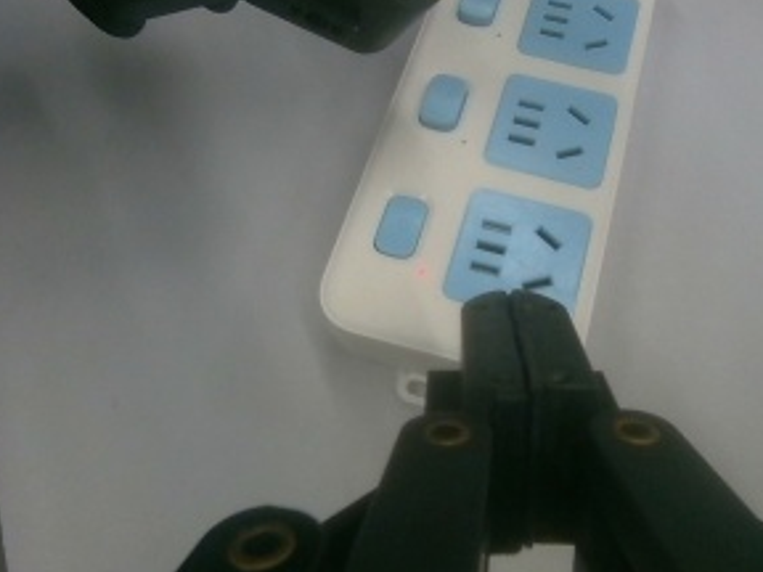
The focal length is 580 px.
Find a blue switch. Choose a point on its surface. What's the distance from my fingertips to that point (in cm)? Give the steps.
Where the fingertips would meet: pixel (502, 332), depth: about 11.2 cm
Blue switch: pixel (404, 226), depth: about 15.5 cm
Forward = object depth - fingertip depth = 15.5 - 11.2 = 4.3 cm
Right of the fingertips: about -2.3 cm
Down from the fingertips: about -2.6 cm
Distance = sqrt(forward^2 + right^2 + down^2) = sqrt(4.3^2 + (-2.3)^2 + (-2.6)^2) = 5.5 cm
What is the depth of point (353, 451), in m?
0.163
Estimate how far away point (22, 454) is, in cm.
16.0
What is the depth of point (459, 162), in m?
0.163
